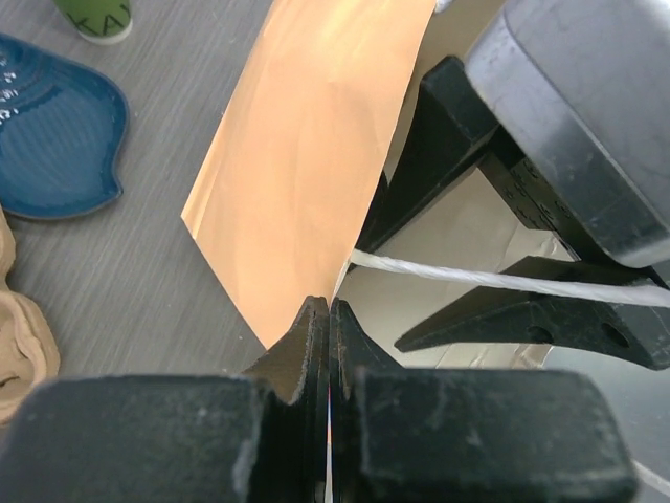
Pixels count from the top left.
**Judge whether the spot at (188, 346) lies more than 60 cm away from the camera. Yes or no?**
no

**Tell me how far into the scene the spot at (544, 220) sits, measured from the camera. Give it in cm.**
15.1 cm

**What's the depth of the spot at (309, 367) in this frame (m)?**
0.083 m

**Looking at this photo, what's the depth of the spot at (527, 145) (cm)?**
6.3 cm

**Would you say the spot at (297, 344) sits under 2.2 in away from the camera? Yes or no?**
no

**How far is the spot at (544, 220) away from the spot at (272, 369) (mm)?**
118 mm

